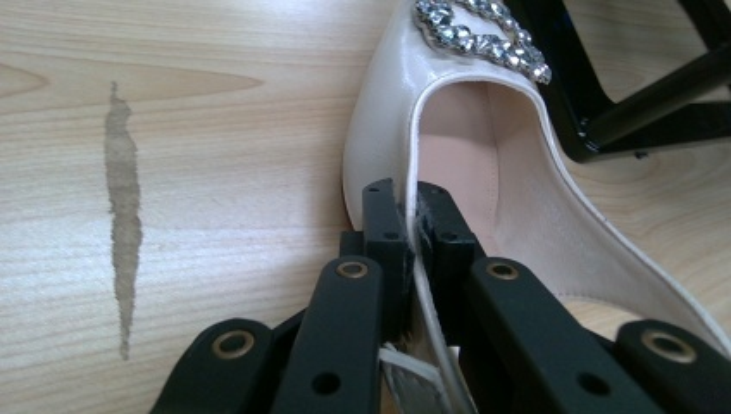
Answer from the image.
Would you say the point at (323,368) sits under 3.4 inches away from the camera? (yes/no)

Yes

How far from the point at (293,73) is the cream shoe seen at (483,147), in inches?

~3.7 inches

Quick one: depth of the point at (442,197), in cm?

About 9.8 centimetres.

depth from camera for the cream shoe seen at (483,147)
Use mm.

Around 177 millimetres.

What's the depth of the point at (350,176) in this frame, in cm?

The point at (350,176) sits about 13.7 centimetres away.

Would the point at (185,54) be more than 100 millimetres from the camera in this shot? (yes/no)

Yes

